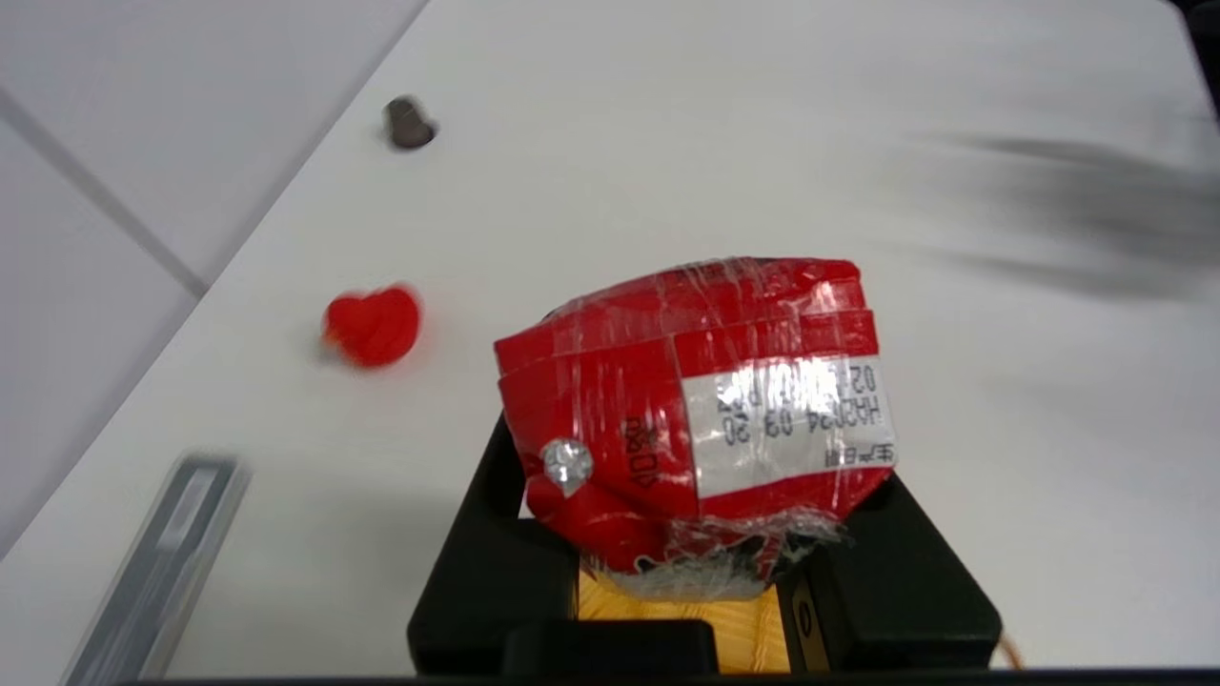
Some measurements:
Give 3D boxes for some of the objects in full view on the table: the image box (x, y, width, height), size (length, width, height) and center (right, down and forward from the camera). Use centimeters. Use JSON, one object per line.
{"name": "red strawberry toy", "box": [323, 284, 97, 84], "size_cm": [4.9, 3.3, 3.6], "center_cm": [-12.5, -0.7, 33.7]}

